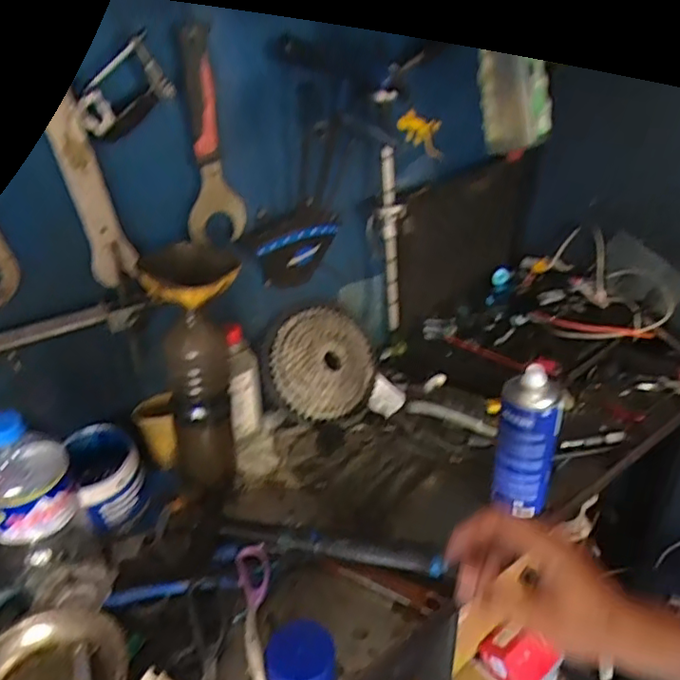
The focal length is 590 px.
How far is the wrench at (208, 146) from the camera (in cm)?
69.7
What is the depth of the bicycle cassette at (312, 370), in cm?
89.5
